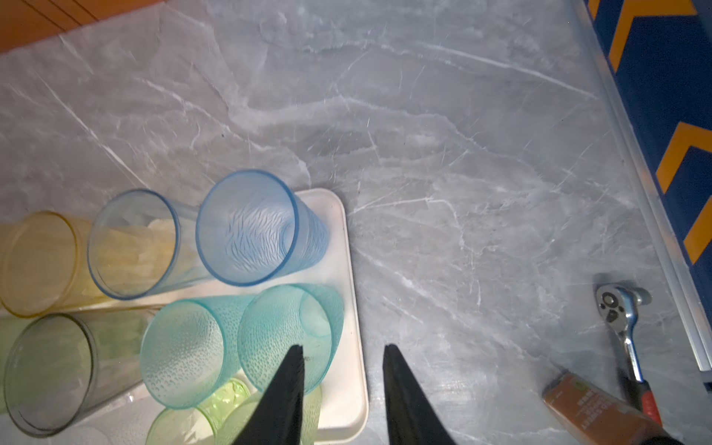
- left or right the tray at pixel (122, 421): left
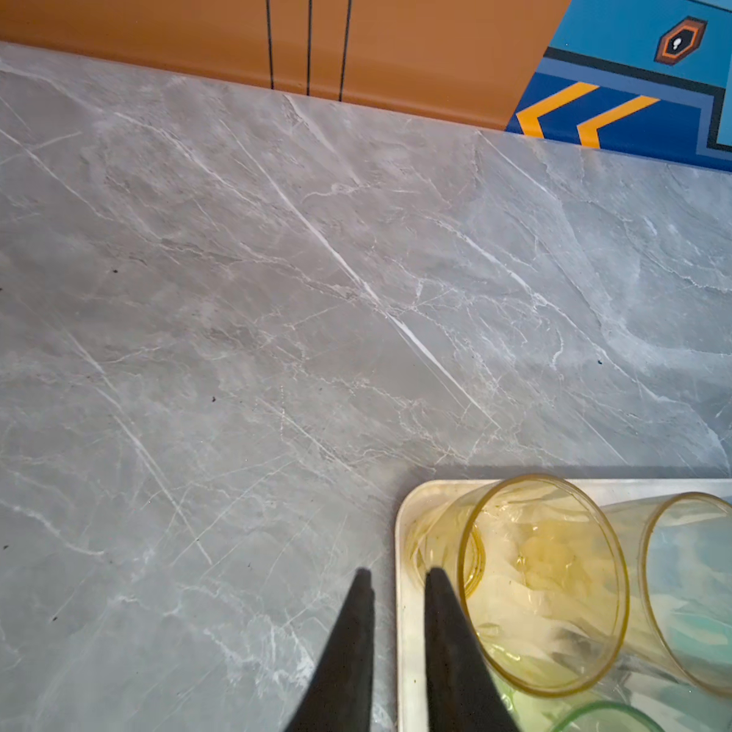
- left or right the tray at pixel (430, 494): right
